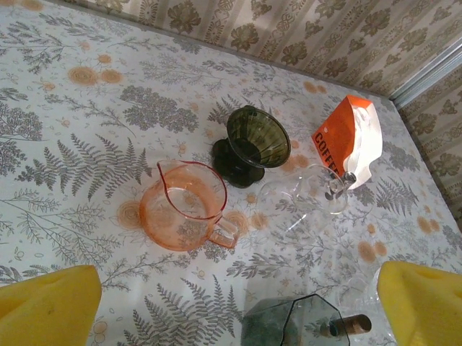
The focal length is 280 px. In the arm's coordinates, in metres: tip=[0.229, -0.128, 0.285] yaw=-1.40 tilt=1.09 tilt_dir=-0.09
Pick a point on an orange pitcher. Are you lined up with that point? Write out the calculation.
Orange pitcher: pixel (188, 187)
Spot straight below the gripper: (128, 330)
Offset right in the picture ≈ 0.048 m
Offset up in the picture ≈ 0.184 m
Picture right, in the arm's axes = (cos(yaw), sin(yaw)) = (cos(-1.40), sin(-1.40)) = (0.170, -0.985)
Picture up, in the arm's axes = (-sin(yaw), cos(yaw)) = (0.985, 0.170)
Move = offset right × picture right + offset up × picture up = 0.048 × (0.170, -0.985) + 0.184 × (0.985, 0.170) = (0.189, -0.016) m
Goal = tip + move = (0.229, -0.128) + (0.189, -0.016) = (0.418, -0.144) m
Length of the move = √(0.189² + (-0.016)²) = 0.190 m
Lined up (within 0.02 m)? 0.190 ≥ 0.02, so no
